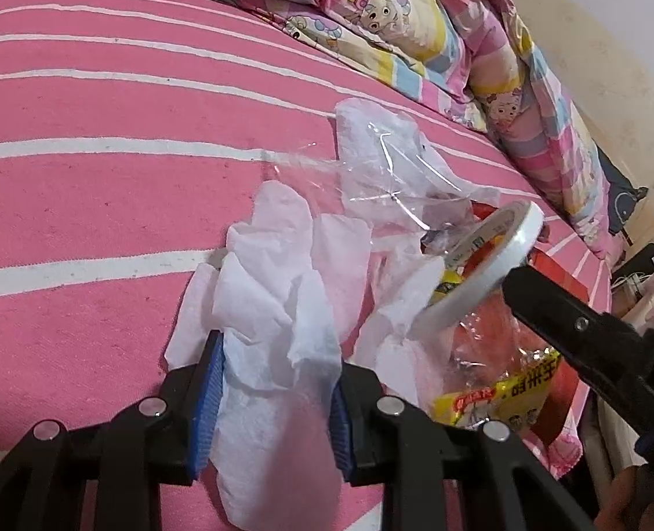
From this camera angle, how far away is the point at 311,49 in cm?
39.5

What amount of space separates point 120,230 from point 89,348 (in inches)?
2.03

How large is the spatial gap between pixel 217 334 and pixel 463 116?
2.226 feet

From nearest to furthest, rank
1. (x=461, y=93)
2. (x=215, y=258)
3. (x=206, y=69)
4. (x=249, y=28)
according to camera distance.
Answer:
(x=215, y=258), (x=206, y=69), (x=249, y=28), (x=461, y=93)

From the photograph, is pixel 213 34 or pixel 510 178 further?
pixel 510 178

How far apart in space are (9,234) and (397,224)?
0.215 m

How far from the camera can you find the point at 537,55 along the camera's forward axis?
0.537 meters

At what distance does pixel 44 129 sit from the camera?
0.121 meters

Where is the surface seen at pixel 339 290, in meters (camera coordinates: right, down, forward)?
(0.006, 0.011, 0.165)

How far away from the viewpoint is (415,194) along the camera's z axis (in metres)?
0.258

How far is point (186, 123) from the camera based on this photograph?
18.1 cm

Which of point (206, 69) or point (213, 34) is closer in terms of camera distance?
point (206, 69)

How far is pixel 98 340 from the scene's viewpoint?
0.099m

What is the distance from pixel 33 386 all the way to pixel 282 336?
0.283 ft

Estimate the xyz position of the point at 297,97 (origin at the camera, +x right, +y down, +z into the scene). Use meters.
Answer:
(-0.022, -0.144, 0.283)

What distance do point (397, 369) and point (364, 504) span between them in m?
0.059

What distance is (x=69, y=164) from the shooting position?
12.3cm

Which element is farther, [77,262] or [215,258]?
[215,258]

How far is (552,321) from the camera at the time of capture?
0.374 feet

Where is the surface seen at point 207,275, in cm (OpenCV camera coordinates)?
(-4.8, 0.4, 13.8)

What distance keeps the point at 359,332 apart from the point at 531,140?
30.55 inches

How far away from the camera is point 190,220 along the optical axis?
0.150 m

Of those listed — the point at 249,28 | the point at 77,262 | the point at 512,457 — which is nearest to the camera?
the point at 512,457
